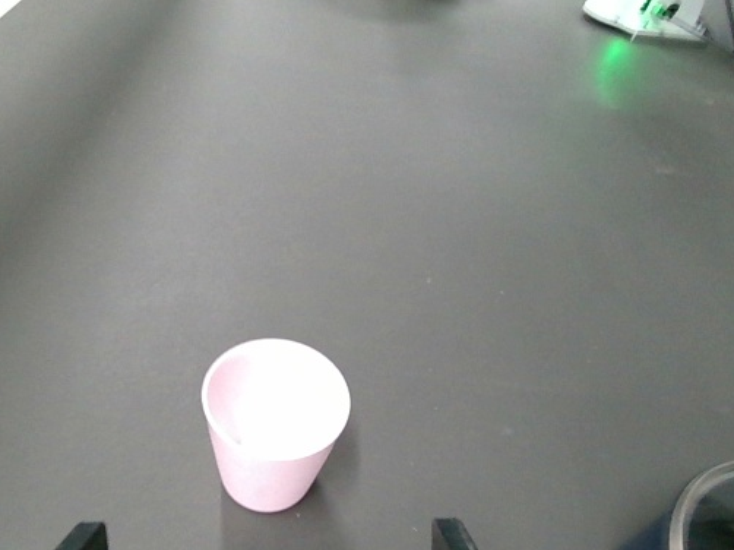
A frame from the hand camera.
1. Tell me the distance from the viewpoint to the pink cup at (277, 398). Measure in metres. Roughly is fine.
0.34 metres
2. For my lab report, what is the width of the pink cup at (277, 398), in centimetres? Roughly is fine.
7 centimetres
